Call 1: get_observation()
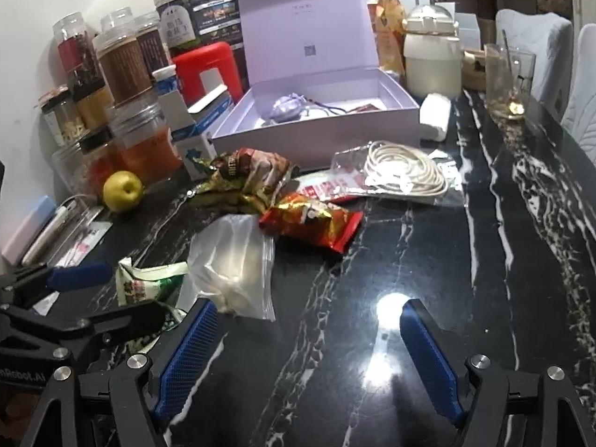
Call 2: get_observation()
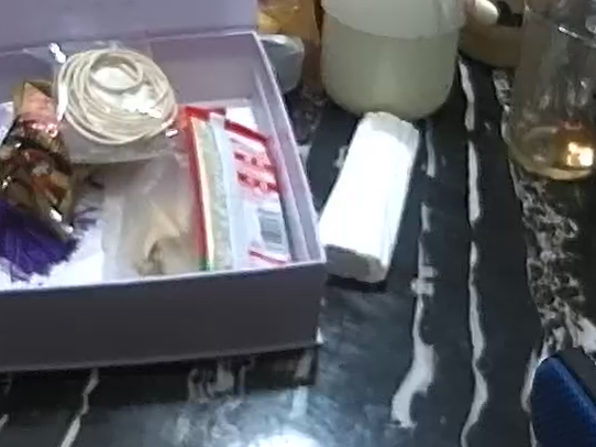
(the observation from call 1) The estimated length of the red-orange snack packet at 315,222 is 6.6 cm.
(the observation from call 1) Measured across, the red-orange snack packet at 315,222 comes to 3.2 cm.
